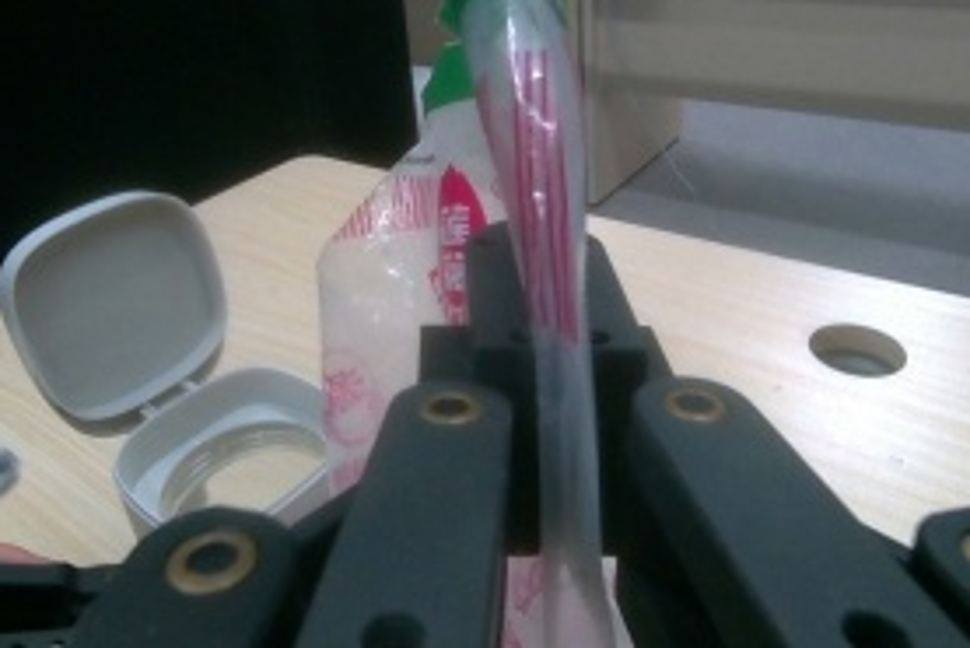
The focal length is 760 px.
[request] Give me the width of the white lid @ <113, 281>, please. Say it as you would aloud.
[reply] Seven centimetres
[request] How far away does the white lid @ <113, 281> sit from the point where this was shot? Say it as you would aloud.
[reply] Twenty-seven centimetres
